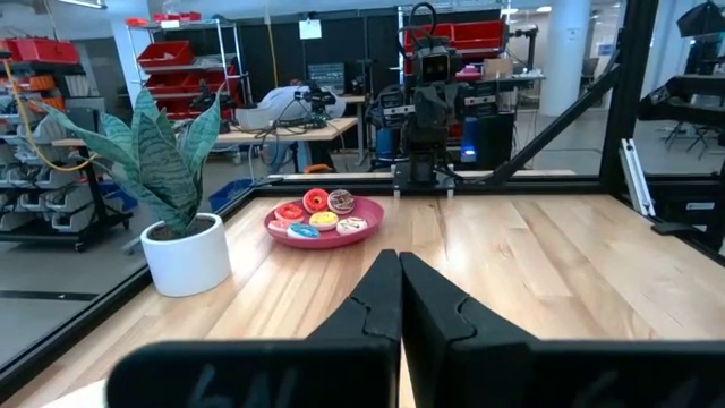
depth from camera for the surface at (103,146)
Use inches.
14.7 inches
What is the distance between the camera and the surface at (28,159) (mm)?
2257 millimeters
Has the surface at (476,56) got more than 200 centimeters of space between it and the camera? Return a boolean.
true
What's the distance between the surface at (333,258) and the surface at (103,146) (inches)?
11.8 inches
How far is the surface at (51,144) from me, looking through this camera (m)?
2.259 meters
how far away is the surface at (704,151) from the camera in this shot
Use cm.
363.2 centimeters
